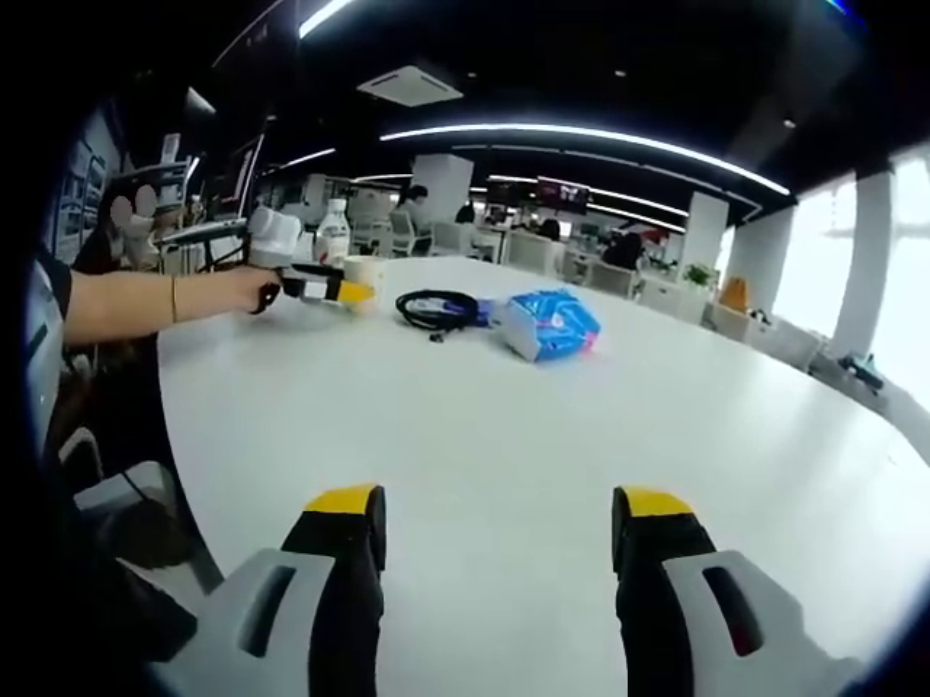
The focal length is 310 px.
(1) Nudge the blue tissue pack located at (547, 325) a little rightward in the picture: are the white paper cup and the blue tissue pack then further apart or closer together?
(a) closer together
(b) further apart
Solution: b
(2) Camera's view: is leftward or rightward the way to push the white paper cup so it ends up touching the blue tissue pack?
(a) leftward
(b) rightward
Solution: b
